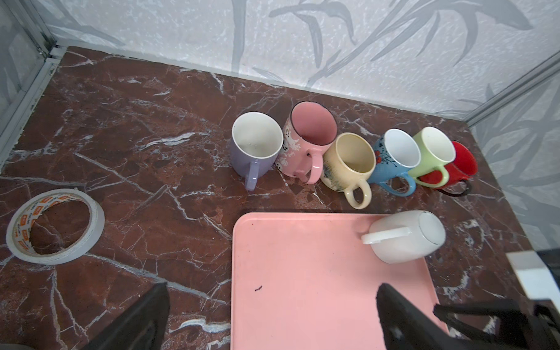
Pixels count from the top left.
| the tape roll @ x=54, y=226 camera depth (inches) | 11.1 |
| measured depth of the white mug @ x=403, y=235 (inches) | 13.6 |
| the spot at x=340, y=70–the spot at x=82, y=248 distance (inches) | 24.6 |
